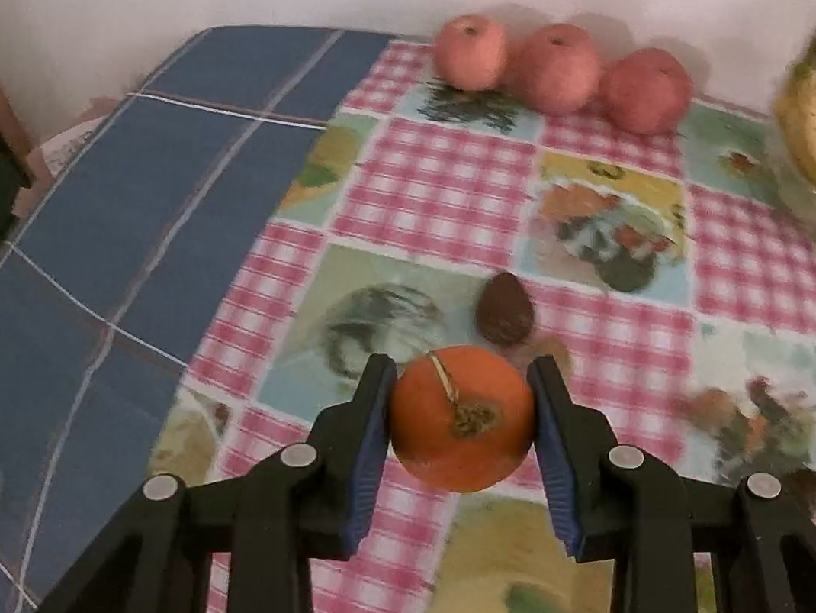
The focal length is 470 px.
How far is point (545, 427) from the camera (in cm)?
9.5
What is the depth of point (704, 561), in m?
0.172
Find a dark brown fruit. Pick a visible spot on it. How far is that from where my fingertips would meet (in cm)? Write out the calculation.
Where the fingertips would meet: at (454, 365), depth ≈ 13.1 cm
Dark brown fruit: at (505, 304), depth ≈ 24.7 cm
Ahead = object depth - fingertip depth = 24.7 - 13.1 = 11.6 cm
Right of the fingertips ≈ 2.7 cm
Down from the fingertips ≈ -0.2 cm
Total distance = sqrt(ahead^2 + right^2 + down^2) = sqrt(11.6^2 + 2.7^2 + (-0.2)^2) = 11.9 cm
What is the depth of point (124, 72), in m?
0.602
